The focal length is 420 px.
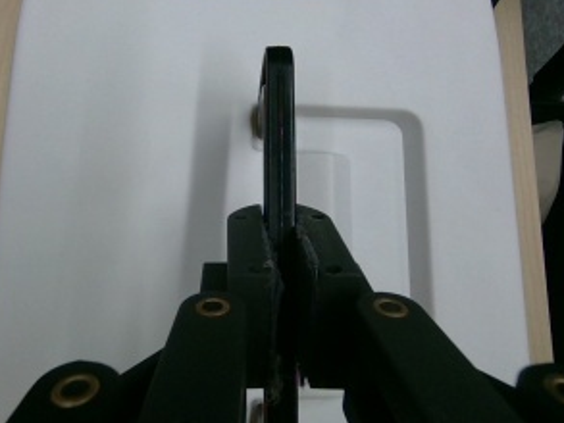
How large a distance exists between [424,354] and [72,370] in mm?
52

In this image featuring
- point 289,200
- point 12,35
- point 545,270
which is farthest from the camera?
point 545,270

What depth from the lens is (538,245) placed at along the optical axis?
1.083 feet

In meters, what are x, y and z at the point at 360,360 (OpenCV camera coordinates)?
(0.014, 0.026, 0.076)

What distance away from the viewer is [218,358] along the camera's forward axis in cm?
6.1

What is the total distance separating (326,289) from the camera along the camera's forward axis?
0.266 ft

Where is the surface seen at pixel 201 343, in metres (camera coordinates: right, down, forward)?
(-0.013, 0.021, 0.064)

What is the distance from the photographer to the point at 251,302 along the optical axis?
0.080 metres

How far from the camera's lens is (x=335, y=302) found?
0.082 m

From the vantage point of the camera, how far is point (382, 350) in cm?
6.6

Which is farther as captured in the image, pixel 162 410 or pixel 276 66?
pixel 276 66

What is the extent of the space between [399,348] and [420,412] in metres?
0.012

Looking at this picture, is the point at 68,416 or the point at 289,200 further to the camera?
the point at 289,200

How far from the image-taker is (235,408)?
0.172 ft

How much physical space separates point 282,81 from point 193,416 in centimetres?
9.1

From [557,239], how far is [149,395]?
0.431 metres

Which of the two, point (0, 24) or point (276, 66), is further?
point (0, 24)

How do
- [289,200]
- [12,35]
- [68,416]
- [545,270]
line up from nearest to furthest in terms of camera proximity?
[68,416] → [289,200] → [12,35] → [545,270]

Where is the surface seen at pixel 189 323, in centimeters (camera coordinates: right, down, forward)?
(-1.6, 1.9, 6.9)

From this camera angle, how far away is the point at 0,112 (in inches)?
11.76

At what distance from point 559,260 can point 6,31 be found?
50.2 cm

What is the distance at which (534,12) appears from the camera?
1.182 m

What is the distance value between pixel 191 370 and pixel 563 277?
0.410 m
